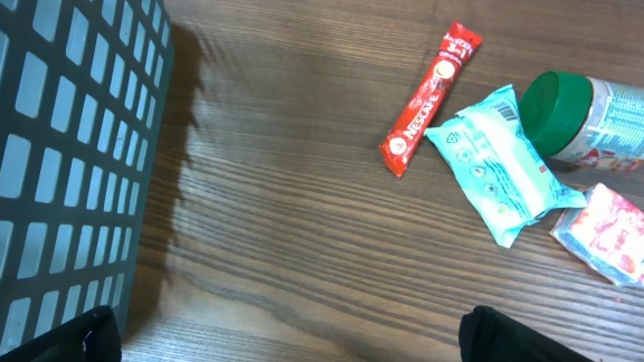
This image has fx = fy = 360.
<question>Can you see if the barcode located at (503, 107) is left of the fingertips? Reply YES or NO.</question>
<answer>NO</answer>
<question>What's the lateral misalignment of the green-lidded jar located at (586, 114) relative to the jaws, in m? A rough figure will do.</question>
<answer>0.22 metres to the right</answer>
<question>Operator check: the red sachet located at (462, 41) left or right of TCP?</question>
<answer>right</answer>
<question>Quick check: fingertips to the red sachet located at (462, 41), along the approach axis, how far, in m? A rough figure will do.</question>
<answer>0.29 metres</answer>
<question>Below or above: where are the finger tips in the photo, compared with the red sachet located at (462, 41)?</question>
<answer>below</answer>
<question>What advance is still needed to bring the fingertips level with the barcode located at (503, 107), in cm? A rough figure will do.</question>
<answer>23 centimetres</answer>
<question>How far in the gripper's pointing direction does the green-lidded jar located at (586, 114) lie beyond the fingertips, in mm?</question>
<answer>195 millimetres</answer>
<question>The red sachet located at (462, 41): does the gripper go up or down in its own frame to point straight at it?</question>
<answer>up</answer>
